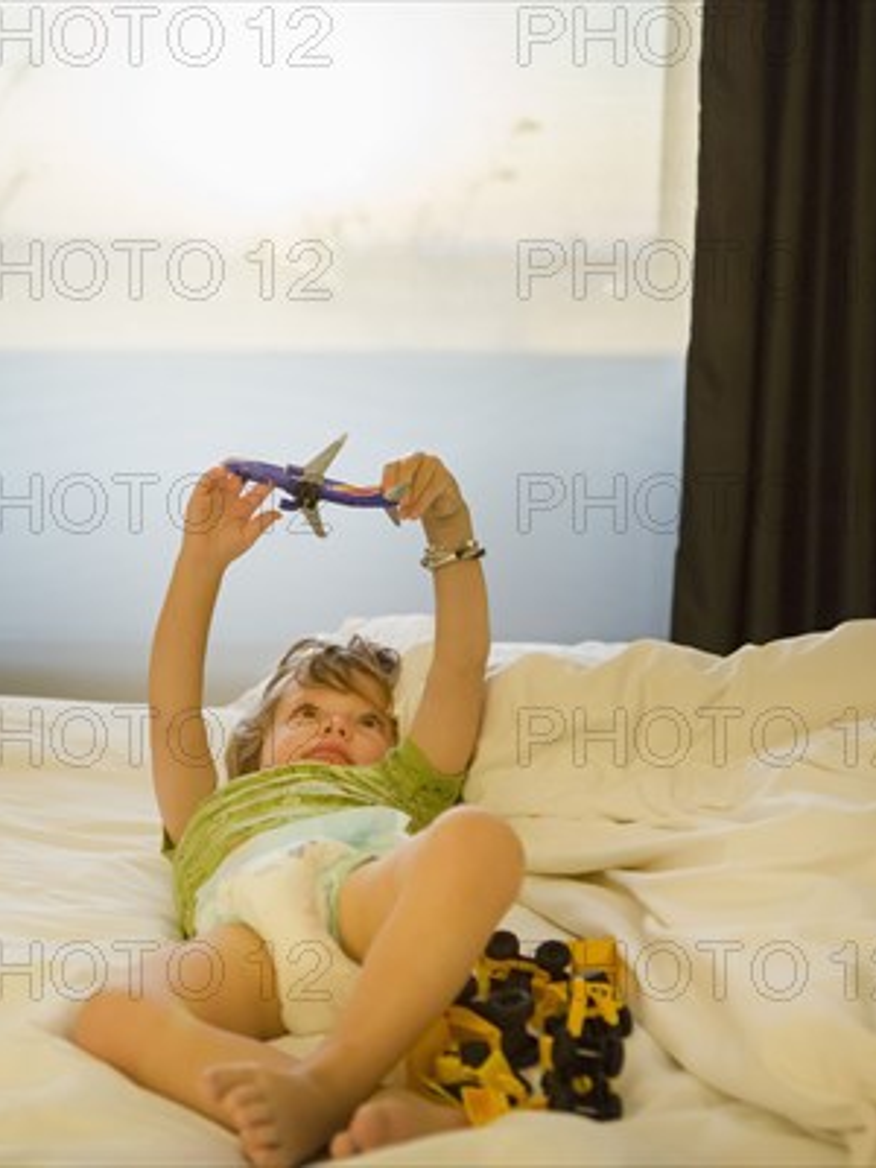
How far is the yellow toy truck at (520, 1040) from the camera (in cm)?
141.3
